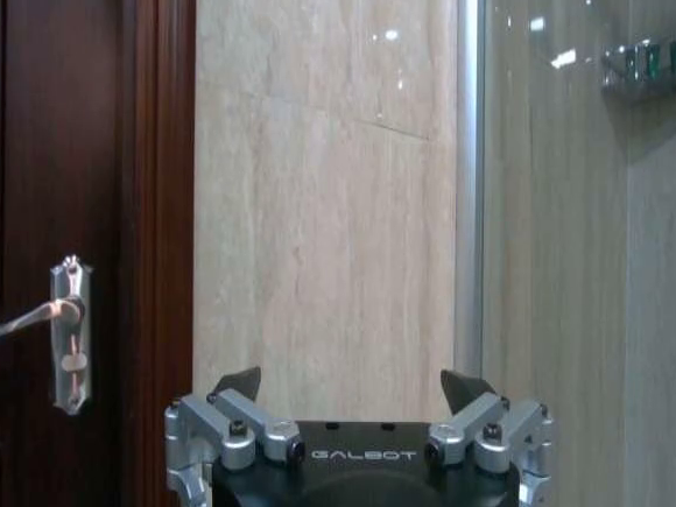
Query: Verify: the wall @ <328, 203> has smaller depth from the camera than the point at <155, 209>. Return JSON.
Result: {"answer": false}
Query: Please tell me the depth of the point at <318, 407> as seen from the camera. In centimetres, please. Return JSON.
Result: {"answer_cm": 55.6}
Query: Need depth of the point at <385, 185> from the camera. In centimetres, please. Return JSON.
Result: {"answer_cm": 62.3}
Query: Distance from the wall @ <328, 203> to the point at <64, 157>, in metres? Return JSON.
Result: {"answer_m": 0.339}
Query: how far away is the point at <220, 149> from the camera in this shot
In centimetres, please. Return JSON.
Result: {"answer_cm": 47.3}
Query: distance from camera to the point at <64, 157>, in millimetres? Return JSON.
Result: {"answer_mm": 454}
